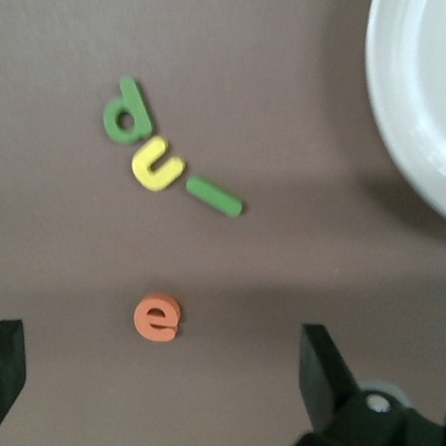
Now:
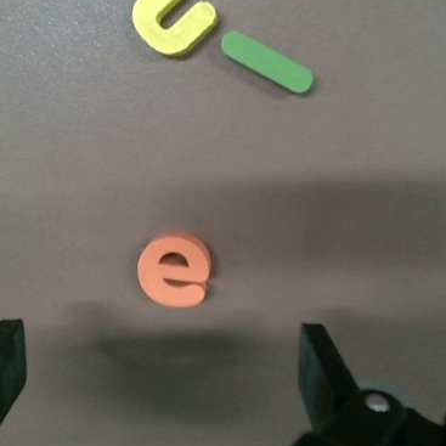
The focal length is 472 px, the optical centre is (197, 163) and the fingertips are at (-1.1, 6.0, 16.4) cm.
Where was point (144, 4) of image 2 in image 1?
[138, 158]
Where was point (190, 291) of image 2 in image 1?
[166, 332]
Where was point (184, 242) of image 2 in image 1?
[162, 302]
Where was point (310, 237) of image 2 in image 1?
[246, 303]
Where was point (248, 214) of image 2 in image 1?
[204, 286]
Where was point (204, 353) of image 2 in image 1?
[175, 370]
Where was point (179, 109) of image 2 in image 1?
[160, 222]
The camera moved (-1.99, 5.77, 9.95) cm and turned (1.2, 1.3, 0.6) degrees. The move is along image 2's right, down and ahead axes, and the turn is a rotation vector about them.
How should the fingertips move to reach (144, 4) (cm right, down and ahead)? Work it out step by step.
In image 1: (138, 158)
Lens distortion: small
Corrected for the turn = (138, 158) rotated by (-1.2, -1.3, -0.6) degrees = (127, 169)
Disparity in y = 169 - 4 = 165 px
Pixels from centre = 169 - 163 = 6 px
Depth = (focal length * move down - pixels from centre * move ahead) / disparity = (472 * 5.77 - 6 * 9.95) / 165 = (2723.44 - 59.7) / 165 = 2663.74 / 165 = 16.1 cm
Right of the camera = (x - centre x) * depth / focal length = (144 - 197) * 16.1 / 472 = -1.8 cm
Down from the camera = (y - centre y) * depth / focal length = (4 - 163) * 16.1 / 472 = -5.4 cm
Offset = (right, down, depth) - fingertips = (-1.8, -5.4, 16.1) - (-1.1, 6.0, 16.4) = (-0.7, -11.4, -0.3) cm
Is that point where the fingertips would close? no
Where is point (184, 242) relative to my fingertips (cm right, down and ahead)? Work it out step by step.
In image 1: (162, 302)
Lens distortion: small
Corrected for the turn = (162, 302) rotated by (-1.2, -1.3, -0.6) degrees = (152, 314)
Disparity in y = 314 - 242 = 72 px
Pixels from centre = 314 - 163 = 151 px
Depth = (focal length * move down - pixels from centre * move ahead) / disparity = (472 * 5.77 - 151 * 9.95) / 72 = (2723.44 - 1502.45) / 72 = 1220.99 / 72 = 17.0 cm
Right of the camera = (x - centre x) * depth / focal length = (184 - 197) * 17.0 / 472 = -0.5 cm
Down from the camera = (y - centre y) * depth / focal length = (242 - 163) * 17.0 / 472 = 2.8 cm
Offset = (right, down, depth) - fingertips = (-0.5, 2.8, 17.0) - (-1.1, 6.0, 16.4) = (0.6, -3.2, 0.6) cm
Is that point where the fingertips would close? no
